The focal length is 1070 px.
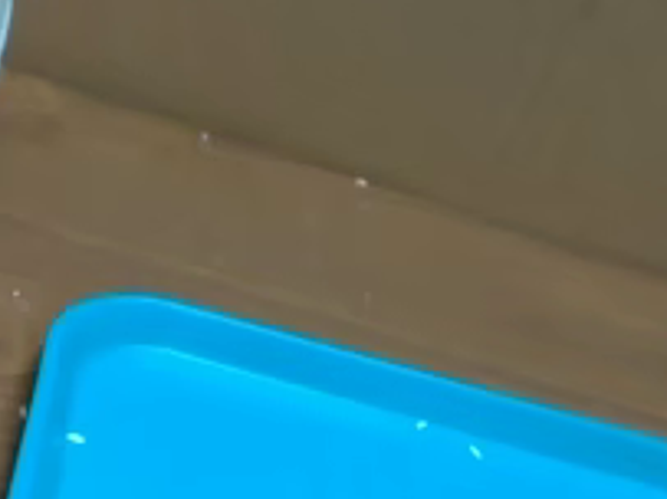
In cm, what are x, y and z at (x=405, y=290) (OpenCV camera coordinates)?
(3.2, 2.0, 54.5)

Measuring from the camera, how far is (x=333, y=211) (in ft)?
1.94

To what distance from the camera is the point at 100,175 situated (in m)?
0.53

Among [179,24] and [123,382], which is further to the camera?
[179,24]

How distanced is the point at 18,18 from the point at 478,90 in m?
0.26

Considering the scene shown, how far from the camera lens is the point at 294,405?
16.54 inches

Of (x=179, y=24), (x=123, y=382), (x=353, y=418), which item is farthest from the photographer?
(x=179, y=24)

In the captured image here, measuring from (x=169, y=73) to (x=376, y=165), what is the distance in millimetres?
132

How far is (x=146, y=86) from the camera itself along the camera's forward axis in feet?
1.99

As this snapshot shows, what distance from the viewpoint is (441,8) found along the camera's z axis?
59.7 cm

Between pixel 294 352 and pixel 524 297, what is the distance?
0.20 meters

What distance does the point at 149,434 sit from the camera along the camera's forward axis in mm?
372

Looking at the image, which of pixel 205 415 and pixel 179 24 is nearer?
pixel 205 415

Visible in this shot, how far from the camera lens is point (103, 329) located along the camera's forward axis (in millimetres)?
398

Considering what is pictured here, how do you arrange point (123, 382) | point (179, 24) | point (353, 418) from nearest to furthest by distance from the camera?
point (123, 382) < point (353, 418) < point (179, 24)

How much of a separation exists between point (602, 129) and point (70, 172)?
302 millimetres

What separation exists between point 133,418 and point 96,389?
0.70 inches

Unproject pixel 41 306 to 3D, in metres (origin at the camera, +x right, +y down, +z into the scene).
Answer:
(-0.115, 0.023, 0.411)

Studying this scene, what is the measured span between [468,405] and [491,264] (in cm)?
16.9

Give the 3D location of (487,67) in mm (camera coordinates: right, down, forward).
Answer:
(80, -100, 617)

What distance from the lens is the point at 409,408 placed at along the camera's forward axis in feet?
1.46

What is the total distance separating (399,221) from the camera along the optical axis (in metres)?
0.61
